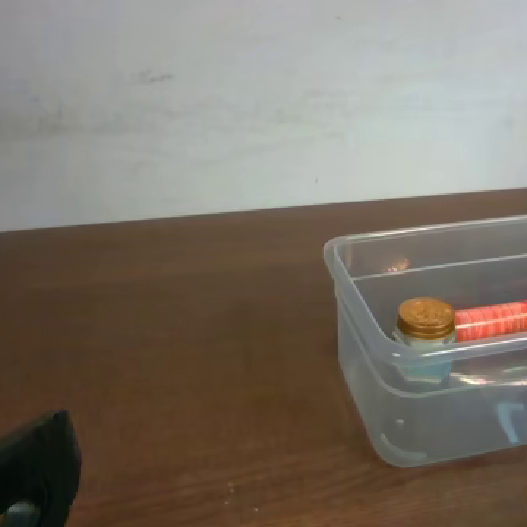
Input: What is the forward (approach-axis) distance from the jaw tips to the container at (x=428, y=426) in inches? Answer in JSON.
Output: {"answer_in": 4.9}
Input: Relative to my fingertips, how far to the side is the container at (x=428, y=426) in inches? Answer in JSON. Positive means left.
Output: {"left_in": -2.5}
